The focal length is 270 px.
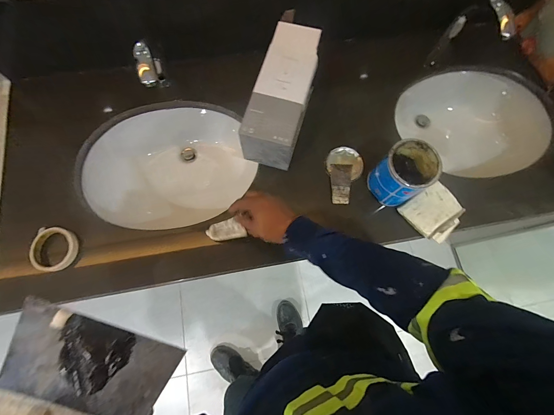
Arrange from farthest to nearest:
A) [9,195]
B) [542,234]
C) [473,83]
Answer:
[542,234]
[473,83]
[9,195]

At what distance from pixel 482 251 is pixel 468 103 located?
883mm

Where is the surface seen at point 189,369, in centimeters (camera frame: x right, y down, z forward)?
(-40.8, 75.7, 126.4)

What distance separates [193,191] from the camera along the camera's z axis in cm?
86.4

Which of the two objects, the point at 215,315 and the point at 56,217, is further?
the point at 215,315

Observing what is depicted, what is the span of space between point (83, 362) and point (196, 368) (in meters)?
1.302

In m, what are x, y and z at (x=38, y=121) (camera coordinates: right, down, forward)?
(-0.614, -0.220, 0.694)

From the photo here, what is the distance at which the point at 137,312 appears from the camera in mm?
1249

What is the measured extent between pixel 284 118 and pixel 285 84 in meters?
0.078

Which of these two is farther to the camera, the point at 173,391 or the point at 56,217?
the point at 173,391

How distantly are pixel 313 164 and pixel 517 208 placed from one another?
0.703 m

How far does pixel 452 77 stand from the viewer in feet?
2.814

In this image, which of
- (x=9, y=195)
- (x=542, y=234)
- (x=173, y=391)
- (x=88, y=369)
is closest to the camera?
(x=88, y=369)

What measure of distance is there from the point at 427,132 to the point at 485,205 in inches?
12.70

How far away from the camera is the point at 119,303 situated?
3.957 ft

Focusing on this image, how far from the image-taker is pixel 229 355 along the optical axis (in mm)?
1214

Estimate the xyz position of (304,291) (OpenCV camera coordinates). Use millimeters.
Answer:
(139, 426, 1365)

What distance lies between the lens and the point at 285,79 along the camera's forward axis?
586mm

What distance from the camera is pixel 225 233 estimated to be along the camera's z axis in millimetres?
590

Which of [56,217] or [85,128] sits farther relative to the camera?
[85,128]

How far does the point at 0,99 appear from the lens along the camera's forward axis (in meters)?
0.687

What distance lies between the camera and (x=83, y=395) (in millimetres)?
179

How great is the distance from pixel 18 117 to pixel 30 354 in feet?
2.558
